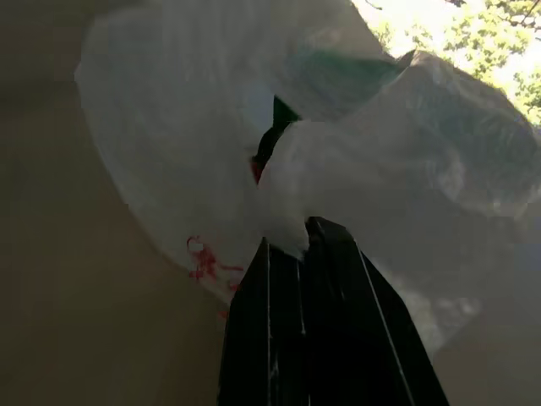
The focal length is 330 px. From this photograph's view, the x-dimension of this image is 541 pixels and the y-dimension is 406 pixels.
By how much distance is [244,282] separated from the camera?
0.066 meters

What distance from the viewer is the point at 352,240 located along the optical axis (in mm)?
73

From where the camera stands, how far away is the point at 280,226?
75mm

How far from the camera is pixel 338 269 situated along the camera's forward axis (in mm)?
65

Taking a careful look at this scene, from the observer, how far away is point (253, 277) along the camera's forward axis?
6.6 centimetres

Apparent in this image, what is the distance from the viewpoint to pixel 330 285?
0.063 m
